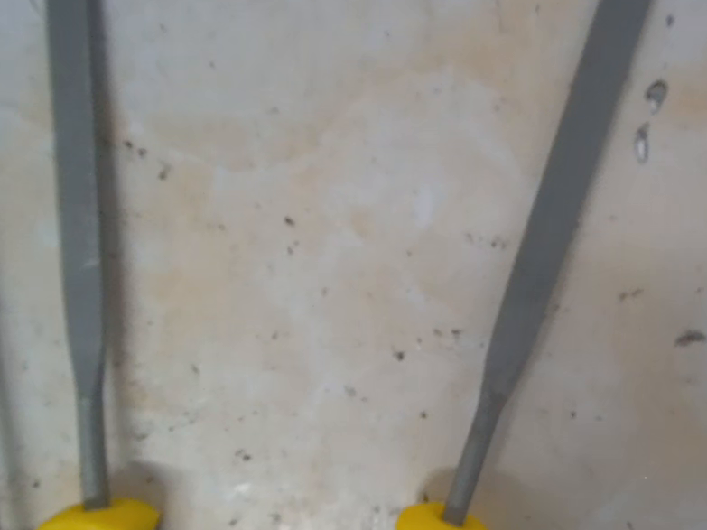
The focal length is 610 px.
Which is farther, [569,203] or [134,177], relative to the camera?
[134,177]

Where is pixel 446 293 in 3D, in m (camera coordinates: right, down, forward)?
(0.016, 0.005, 0.099)

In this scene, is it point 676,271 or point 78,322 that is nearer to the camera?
point 676,271

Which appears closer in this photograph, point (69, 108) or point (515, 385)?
point (515, 385)

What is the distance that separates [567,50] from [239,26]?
5.2cm

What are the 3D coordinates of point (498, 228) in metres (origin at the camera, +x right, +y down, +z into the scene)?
(0.024, -0.005, 0.096)

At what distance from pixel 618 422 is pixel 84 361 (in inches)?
3.52

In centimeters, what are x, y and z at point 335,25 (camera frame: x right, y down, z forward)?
(-0.1, -3.4, 10.4)

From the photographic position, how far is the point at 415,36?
10.0cm

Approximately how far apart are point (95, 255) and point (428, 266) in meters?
0.055

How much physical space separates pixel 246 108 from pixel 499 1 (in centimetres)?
4.4

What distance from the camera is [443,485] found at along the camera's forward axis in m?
0.100

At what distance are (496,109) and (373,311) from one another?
0.119 ft

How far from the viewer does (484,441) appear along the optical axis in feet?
0.316

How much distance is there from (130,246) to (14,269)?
0.071 feet

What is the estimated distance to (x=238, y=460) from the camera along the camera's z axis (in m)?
0.113

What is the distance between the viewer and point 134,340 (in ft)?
0.389

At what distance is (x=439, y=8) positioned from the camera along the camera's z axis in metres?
0.098

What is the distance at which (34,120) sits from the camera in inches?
4.84

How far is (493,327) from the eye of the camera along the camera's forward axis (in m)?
0.096

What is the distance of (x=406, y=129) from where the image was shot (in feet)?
0.330
